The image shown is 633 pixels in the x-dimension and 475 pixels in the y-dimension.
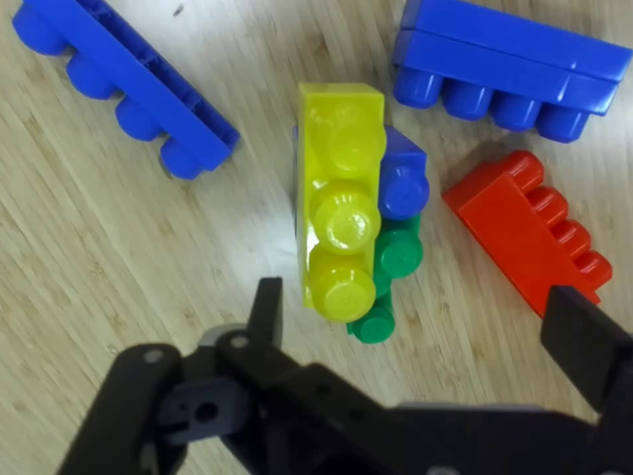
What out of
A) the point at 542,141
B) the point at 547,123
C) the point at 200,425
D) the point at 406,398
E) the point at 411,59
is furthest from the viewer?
the point at 406,398

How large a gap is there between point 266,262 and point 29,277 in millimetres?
155

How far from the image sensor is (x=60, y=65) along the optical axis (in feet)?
0.895

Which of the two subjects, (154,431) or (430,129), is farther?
(430,129)

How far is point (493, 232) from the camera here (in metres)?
0.303

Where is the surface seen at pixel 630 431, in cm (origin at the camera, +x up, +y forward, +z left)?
(-3.3, 8.0, -5.3)

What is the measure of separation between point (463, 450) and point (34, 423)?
0.380m

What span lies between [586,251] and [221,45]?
0.891ft

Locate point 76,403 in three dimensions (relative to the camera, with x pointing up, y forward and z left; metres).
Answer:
(-0.121, 0.357, 0.175)

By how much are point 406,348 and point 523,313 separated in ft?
0.308

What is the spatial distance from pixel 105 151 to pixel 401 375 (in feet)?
0.875

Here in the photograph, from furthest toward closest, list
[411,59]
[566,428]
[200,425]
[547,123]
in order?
[547,123] > [411,59] > [200,425] > [566,428]

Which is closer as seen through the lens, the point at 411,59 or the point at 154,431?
the point at 154,431

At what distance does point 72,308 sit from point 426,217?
0.248 metres

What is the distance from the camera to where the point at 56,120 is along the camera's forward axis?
284mm

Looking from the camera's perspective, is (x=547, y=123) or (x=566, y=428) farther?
(x=547, y=123)

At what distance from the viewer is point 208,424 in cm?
11.4

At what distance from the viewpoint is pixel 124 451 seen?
0.081 m

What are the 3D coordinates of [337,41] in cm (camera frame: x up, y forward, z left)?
(11.3, 28.0, -1.2)

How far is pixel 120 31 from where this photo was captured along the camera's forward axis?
258mm

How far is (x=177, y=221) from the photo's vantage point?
1.024 feet

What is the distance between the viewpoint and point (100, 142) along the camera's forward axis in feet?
0.953

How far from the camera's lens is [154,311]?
1.100 ft
